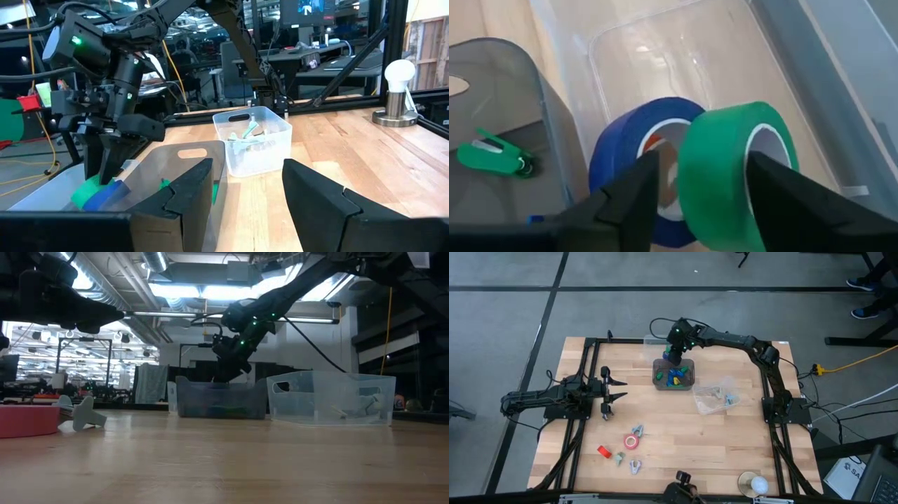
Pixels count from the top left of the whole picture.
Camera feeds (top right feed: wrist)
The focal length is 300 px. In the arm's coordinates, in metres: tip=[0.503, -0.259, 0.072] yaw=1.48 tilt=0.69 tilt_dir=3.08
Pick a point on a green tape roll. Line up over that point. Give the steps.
Green tape roll: at (728, 179)
Spot straight below the gripper: (707, 166)
Gap right in the image ≈ 0.007 m
Gap up in the image ≈ -0.006 m
Image right, in the arm's axes = (cos(yaw), sin(yaw)) = (cos(1.48), sin(1.48)) = (0.091, 0.996)
Image up, in the arm's axes = (-sin(yaw), cos(yaw)) = (-0.996, 0.091)
Move = gap right · image right + gap up · image up = 0.007 · (0.091, 0.996) + (-0.006) · (-0.996, 0.091) = (0.007, 0.006) m
Target = tip + move = (0.503, -0.259) + (0.007, 0.006) = (0.510, -0.253) m
Distance to move = √(0.007² + 0.006²) = 0.009 m
Lined up before the move (within 0.02 m)? 0.009 < 0.02, so yes
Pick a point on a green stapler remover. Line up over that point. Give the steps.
Green stapler remover: at (496, 153)
Spot straight below the gripper: (707, 166)
Gap right in the image ≈ -0.116 m
Gap up in the image ≈ 0.015 m
Image right, in the arm's axes = (cos(yaw), sin(yaw)) = (cos(1.48), sin(1.48)) = (0.091, 0.996)
Image up, in the arm's axes = (-sin(yaw), cos(yaw)) = (-0.996, 0.091)
Move = gap right · image right + gap up · image up = -0.116 · (0.091, 0.996) + 0.015 · (-0.996, 0.091) = (-0.025, -0.114) m
Target = tip + move = (0.503, -0.259) + (-0.025, -0.114) = (0.478, -0.373) m
Distance to move = √((-0.025)² + (-0.114)²) = 0.117 m
Lined up before the move (within 0.02 m)? 0.117 ≥ 0.02, so no
